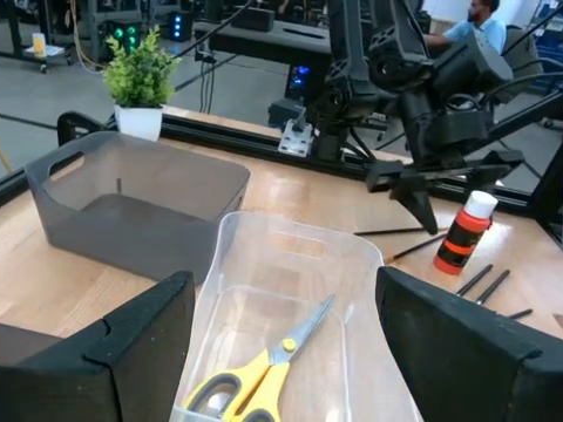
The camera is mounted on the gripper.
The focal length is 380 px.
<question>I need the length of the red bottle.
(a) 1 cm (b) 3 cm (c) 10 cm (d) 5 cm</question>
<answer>(c) 10 cm</answer>
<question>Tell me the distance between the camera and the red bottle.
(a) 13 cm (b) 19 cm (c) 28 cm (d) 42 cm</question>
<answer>(d) 42 cm</answer>
